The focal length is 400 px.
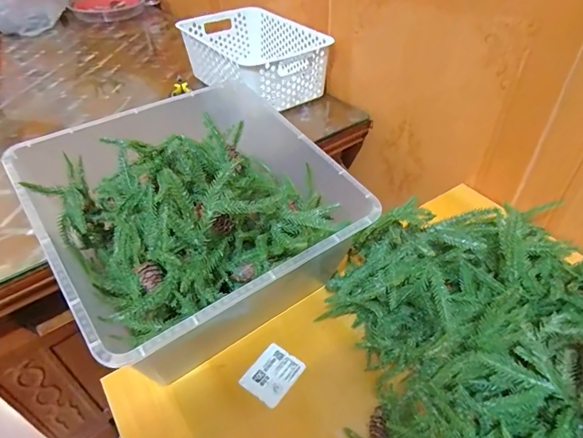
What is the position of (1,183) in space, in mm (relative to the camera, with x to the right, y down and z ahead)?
(-475, -58, 675)

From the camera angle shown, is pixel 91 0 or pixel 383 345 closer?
pixel 383 345

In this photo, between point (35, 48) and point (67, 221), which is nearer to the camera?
point (67, 221)

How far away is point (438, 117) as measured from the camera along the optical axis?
786mm

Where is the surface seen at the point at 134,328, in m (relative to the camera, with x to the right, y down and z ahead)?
(-0.136, 0.095, 0.351)

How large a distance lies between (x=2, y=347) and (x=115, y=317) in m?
0.374

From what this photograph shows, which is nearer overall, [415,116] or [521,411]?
[521,411]

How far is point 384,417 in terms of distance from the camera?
0.368 metres

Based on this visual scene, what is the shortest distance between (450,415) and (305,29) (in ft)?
2.579

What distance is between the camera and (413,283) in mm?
404

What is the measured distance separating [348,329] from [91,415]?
1.902 feet

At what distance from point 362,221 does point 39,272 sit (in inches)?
16.46

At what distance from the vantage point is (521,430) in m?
0.340

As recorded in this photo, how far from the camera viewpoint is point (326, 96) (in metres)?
0.871

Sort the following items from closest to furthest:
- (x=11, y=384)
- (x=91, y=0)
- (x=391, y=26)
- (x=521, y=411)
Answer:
(x=521, y=411) < (x=11, y=384) < (x=391, y=26) < (x=91, y=0)

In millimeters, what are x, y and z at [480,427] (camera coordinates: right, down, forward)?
(166, 182, 342)

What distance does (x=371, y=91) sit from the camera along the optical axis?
849mm

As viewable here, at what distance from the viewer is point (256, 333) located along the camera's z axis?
473 millimetres

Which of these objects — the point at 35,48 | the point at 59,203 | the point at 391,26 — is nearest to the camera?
the point at 59,203

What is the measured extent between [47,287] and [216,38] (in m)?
0.690

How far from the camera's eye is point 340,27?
78.1 cm

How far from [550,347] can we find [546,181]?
318mm

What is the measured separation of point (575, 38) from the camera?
47.0cm
